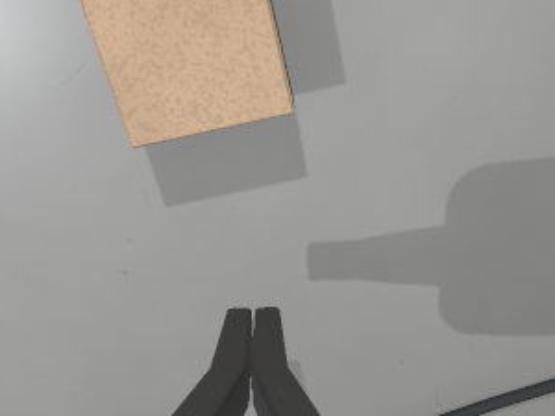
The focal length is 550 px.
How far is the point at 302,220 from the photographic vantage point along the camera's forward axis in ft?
0.552

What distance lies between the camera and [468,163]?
0.160 metres

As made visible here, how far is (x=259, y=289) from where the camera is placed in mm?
180

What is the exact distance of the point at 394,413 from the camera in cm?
20.6

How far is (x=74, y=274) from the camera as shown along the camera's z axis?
0.577ft

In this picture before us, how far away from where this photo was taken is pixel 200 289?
0.179 m

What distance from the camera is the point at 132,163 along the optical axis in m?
0.158
